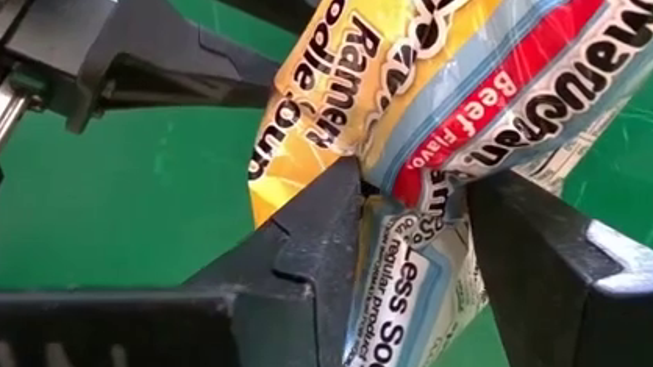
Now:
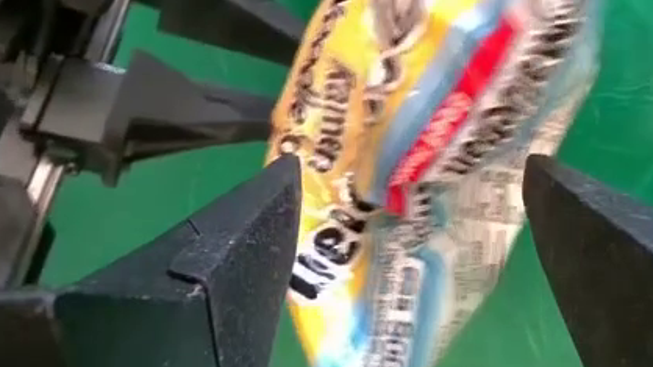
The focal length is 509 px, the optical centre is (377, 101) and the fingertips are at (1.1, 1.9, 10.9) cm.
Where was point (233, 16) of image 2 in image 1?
out of view
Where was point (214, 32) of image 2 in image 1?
out of view
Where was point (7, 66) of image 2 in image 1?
out of view
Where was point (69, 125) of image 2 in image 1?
[43, 49]
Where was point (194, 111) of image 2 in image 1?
[188, 59]
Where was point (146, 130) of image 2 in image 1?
[129, 73]
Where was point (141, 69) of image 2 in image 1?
out of view
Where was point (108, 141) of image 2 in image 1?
[86, 75]
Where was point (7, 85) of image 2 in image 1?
out of view
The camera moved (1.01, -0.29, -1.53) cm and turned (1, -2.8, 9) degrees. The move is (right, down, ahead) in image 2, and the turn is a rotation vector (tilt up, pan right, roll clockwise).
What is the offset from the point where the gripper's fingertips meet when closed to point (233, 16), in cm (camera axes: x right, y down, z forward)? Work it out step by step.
In image 1: out of view, so can't triangulate
Depth by eye ≈ 18.9 cm
Right of the camera = (x - centre x) * depth / focal length = (233 - 377) * 18.9 / 509 = -5.3 cm
Down from the camera = (y - centre y) * depth / focal length = (16 - 101) * 18.9 / 509 = -3.2 cm
Offset = (right, down, depth) - fingertips = (-5.3, -3.2, 18.9) - (1.1, 1.9, 10.9) = (-6.4, -5.1, 8.0) cm
Between the fingers? no
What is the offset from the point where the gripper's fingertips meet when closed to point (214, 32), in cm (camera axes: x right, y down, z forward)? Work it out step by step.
In image 1: out of view, so can't triangulate
Depth by eye ≈ 19.6 cm
Right of the camera = (x - centre x) * depth / focal length = (214 - 377) * 19.6 / 509 = -6.3 cm
Down from the camera = (y - centre y) * depth / focal length = (32 - 101) * 19.6 / 509 = -2.7 cm
Offset = (right, down, depth) - fingertips = (-6.3, -2.7, 19.6) - (1.1, 1.9, 10.9) = (-7.4, -4.6, 8.7) cm
Between the fingers? no
